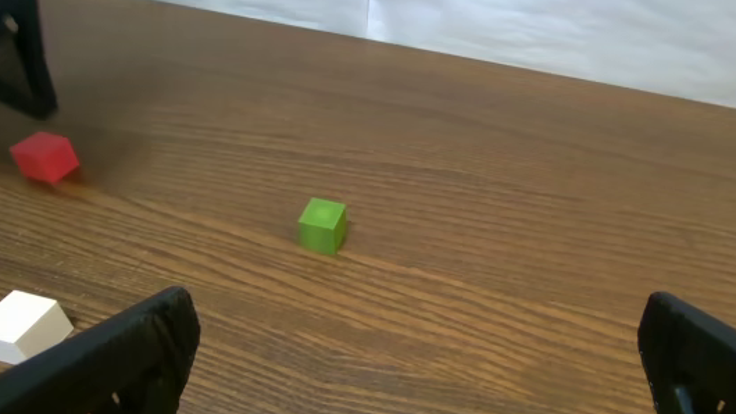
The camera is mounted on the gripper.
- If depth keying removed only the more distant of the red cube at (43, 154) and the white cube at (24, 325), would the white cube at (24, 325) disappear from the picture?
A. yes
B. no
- B.
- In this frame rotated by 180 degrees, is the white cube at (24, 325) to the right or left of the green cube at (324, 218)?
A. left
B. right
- B.
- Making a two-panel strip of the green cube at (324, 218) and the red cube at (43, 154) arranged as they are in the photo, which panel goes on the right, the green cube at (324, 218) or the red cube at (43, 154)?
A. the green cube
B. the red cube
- A.
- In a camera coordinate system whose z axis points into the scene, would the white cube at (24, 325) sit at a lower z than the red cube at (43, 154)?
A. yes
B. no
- A.
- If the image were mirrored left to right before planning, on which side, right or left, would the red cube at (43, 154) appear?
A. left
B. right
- B.
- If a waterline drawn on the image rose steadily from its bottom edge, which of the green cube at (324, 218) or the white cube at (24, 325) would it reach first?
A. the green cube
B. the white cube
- B.
